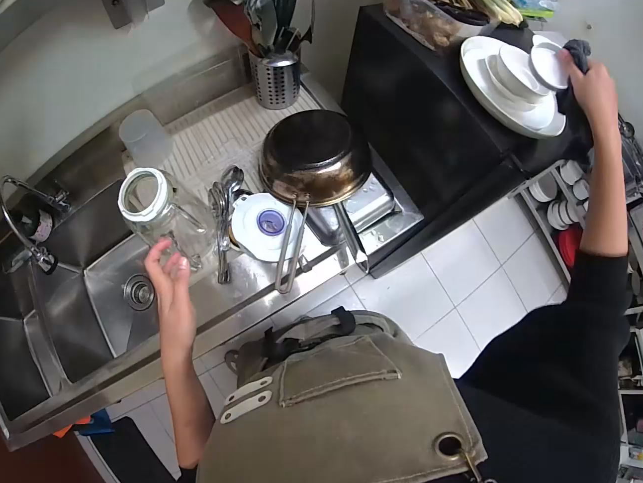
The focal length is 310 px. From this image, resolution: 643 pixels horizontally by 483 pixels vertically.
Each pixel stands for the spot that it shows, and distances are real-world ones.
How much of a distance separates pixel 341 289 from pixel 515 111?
1.144 m

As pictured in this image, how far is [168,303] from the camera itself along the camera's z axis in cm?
30.4

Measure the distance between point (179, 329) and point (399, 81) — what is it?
2.453ft

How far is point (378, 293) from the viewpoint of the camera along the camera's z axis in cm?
145.1

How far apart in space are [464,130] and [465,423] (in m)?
0.657

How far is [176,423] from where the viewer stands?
307mm

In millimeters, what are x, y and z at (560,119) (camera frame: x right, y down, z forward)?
(429, -218, 390)

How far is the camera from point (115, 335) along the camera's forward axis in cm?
81.8

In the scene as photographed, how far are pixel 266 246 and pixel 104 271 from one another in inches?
28.07

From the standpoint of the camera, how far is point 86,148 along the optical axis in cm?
63.4

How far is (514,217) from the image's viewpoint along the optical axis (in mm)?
1575

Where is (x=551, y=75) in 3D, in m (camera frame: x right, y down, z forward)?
(0.299, -0.214, 0.267)

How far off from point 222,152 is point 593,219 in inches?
28.43

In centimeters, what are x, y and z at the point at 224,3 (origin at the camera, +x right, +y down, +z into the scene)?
(-18.3, -44.7, 42.2)

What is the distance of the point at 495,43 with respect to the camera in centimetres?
49.1

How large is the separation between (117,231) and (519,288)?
1.939m

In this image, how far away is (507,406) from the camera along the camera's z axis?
19.9 cm

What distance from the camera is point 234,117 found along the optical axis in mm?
708
